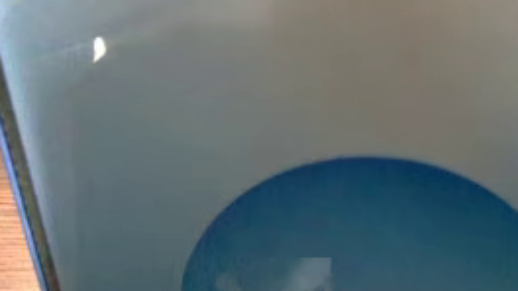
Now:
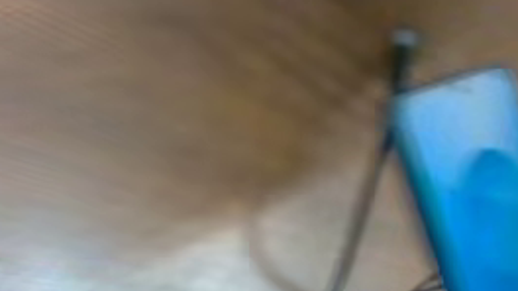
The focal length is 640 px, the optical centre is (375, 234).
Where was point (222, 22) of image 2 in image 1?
out of view
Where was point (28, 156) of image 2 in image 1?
out of view
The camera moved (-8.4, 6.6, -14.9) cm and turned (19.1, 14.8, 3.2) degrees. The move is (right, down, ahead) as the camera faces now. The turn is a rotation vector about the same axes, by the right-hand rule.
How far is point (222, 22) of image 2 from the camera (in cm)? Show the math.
Match in image 1: out of view, so can't triangulate
Depth by eye: about 24.9 cm
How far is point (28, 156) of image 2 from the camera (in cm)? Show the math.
Match in image 1: out of view, so can't triangulate
Depth by eye: about 22.7 cm
